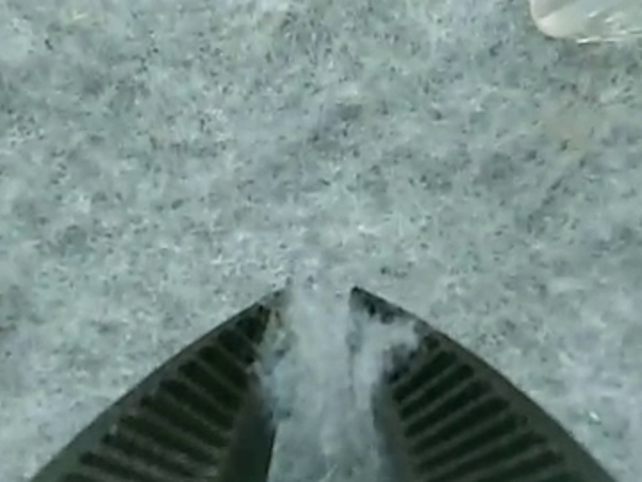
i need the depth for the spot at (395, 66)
136 mm
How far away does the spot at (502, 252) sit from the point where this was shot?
134 mm
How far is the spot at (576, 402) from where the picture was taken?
132 mm
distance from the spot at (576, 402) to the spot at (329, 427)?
41 mm
